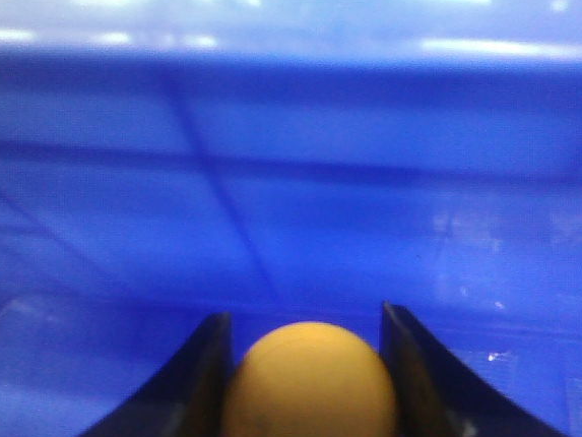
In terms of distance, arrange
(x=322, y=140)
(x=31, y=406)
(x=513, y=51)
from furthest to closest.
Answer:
(x=31, y=406), (x=322, y=140), (x=513, y=51)

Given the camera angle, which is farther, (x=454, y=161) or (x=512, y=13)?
(x=454, y=161)

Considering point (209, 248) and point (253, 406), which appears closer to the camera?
point (253, 406)

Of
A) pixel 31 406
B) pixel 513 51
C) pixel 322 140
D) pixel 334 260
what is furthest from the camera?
pixel 31 406

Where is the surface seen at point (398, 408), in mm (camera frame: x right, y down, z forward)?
(21, 37, 97)

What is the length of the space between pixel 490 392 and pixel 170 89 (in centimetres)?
7.3

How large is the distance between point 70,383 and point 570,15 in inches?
8.65

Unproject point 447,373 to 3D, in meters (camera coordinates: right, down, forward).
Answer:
(0.026, 0.026, 0.083)

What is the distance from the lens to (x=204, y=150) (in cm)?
10.5

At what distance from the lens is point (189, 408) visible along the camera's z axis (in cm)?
7.8

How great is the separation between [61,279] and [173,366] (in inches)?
5.50

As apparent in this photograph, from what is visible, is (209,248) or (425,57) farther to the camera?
(209,248)

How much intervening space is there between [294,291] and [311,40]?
0.121 m

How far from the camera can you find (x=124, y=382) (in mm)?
214

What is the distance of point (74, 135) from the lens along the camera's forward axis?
106 mm

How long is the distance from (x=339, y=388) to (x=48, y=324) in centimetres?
18.0

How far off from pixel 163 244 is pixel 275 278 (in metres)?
0.041

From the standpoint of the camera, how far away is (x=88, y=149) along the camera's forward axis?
11.0 centimetres

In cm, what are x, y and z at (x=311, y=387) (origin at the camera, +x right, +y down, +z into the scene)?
(0.4, 3.1, 9.3)

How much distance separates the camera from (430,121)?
87 millimetres

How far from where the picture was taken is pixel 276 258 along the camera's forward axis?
15.8cm

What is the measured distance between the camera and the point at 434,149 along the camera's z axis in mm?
95

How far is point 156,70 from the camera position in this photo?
0.084 metres
